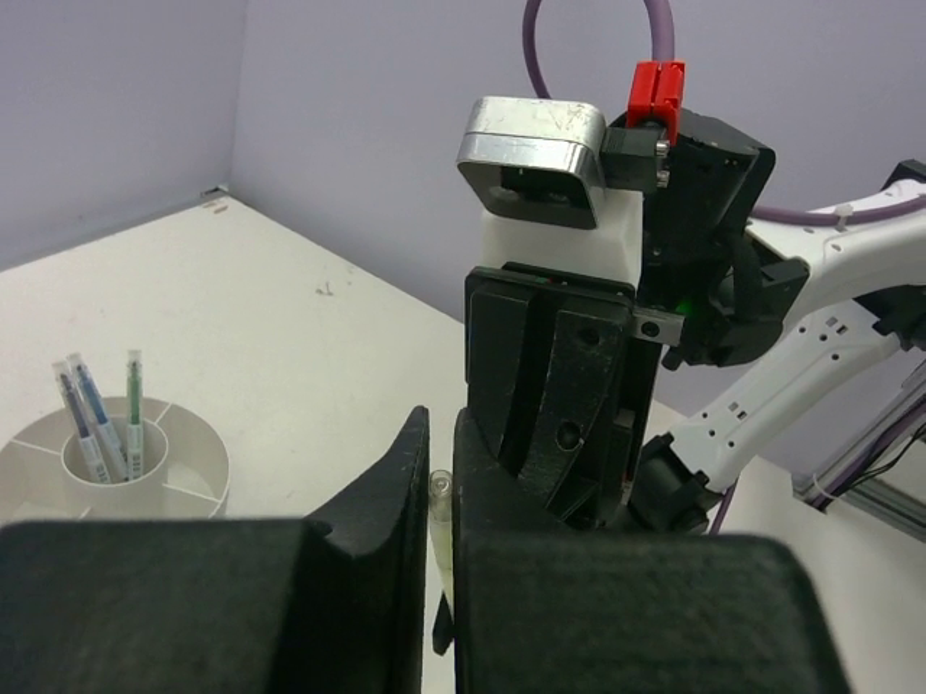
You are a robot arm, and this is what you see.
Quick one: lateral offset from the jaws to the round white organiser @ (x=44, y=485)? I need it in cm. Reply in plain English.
The lateral move that lines the hand up with the round white organiser @ (x=44, y=485) is 28.6 cm to the left.
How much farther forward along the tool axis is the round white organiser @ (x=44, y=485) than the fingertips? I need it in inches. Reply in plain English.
Looking down the gripper's axis, the fingertips are behind the round white organiser @ (x=44, y=485) by 4.3 in.
